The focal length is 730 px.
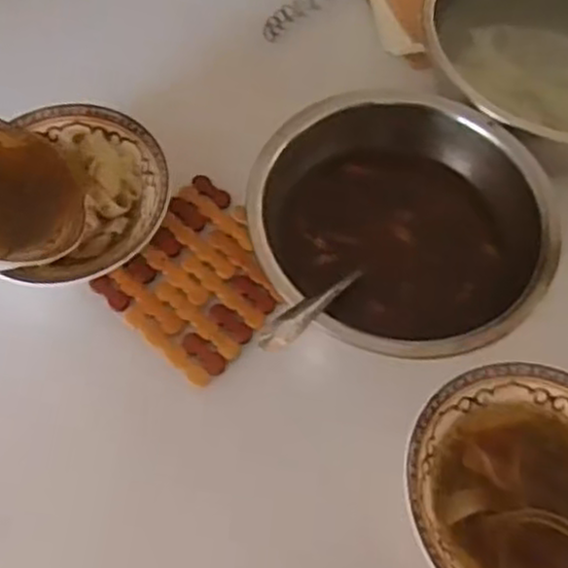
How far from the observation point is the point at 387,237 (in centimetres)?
62.7

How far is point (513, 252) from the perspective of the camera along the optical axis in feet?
2.03

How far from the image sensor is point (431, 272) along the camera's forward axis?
62.1 cm

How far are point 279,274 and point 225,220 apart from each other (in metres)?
0.14

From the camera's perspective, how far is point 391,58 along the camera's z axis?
0.76 metres

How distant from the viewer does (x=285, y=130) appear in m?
0.60

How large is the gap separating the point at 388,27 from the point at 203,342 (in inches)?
15.95

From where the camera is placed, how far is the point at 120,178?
64.0 centimetres

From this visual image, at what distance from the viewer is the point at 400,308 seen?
60.1 centimetres

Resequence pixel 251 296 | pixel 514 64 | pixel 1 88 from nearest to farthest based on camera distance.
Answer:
pixel 251 296
pixel 514 64
pixel 1 88

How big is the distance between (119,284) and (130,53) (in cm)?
46.4

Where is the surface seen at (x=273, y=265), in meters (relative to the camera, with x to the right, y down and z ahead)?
(-0.008, -0.015, 0.541)

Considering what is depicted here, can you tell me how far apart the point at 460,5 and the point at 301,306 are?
0.41 metres

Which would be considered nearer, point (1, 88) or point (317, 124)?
point (317, 124)

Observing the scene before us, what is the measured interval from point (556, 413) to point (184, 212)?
34.4 cm

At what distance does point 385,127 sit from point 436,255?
0.12 meters

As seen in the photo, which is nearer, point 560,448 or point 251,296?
point 560,448

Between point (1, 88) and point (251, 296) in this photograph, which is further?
point (1, 88)

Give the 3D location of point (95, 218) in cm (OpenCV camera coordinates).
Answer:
(-16.5, -5.8, 63.1)

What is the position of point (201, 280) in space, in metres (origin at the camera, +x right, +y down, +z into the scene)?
(-0.071, -0.004, 0.633)

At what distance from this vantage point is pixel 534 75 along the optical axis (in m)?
0.74

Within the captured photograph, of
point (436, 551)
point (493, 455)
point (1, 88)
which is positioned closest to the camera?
point (436, 551)

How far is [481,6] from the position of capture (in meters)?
0.73
